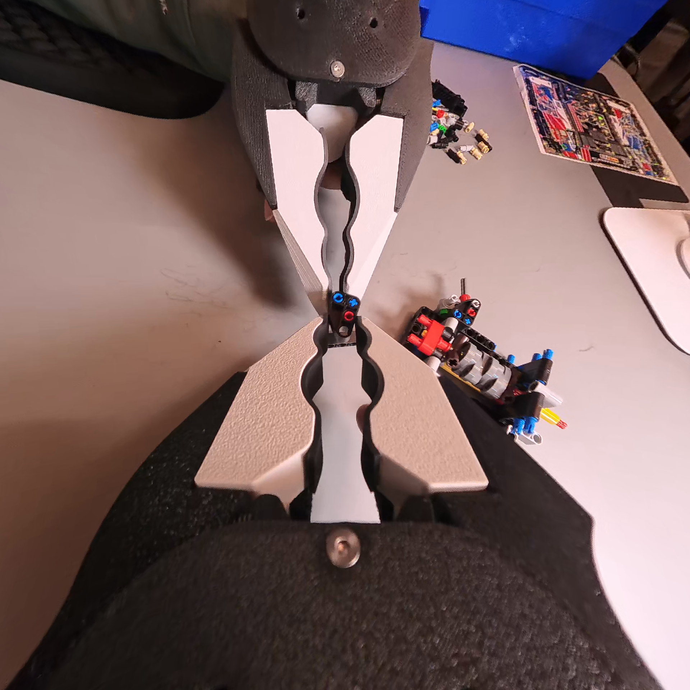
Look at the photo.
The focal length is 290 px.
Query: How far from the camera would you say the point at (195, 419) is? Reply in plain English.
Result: Depth: 78 mm.
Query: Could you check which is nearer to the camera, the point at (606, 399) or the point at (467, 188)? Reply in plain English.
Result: Looks like the point at (606, 399).
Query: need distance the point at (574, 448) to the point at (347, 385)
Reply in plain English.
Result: The distance is about 163 mm.
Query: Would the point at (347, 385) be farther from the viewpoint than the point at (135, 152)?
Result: no
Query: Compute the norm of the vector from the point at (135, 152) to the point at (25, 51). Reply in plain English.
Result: About 93 mm, straight-line.
